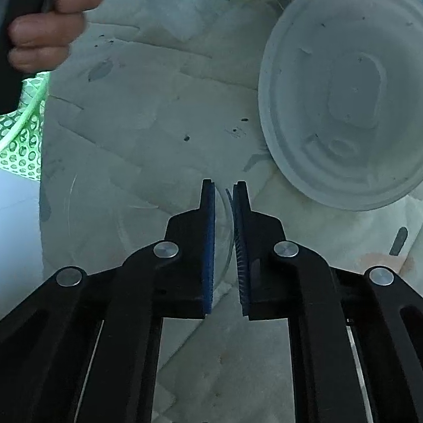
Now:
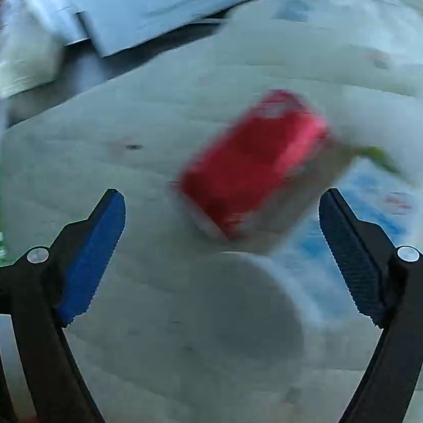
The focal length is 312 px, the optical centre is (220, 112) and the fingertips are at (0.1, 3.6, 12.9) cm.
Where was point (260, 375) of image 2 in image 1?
[362, 188]
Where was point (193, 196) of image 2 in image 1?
out of view
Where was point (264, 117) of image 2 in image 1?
out of view
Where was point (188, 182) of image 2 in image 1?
out of view
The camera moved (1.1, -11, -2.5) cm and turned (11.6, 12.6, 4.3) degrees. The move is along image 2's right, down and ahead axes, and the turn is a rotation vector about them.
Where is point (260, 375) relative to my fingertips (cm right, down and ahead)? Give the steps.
In image 1: (362, 188)
Lens distortion: too large to triangulate
Depth ≈ 14.8 cm
Right of the camera ≈ 2.6 cm
Down from the camera ≈ 17.2 cm
From the fingertips = (right, down, depth) - fingertips = (2.6, 17.2, 14.8) - (0.1, 3.6, 12.9) = (2.5, 13.6, 1.9) cm
Is that point where the fingertips would close? no
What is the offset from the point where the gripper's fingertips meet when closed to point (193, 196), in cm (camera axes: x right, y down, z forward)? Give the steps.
In image 1: out of view, so can't triangulate
Depth ≈ 18.9 cm
Right of the camera = (x - centre x) × depth / focal length = (193 - 220) × 18.9 / 312 = -1.6 cm
Down from the camera = (y - centre y) × depth / focal length = (196 - 112) × 18.9 / 312 = 5.1 cm
From the fingertips = (right, down, depth) - fingertips = (-1.6, 5.1, 18.9) - (0.1, 3.6, 12.9) = (-1.7, 1.5, 6.0) cm
Is that point where the fingertips would close? no
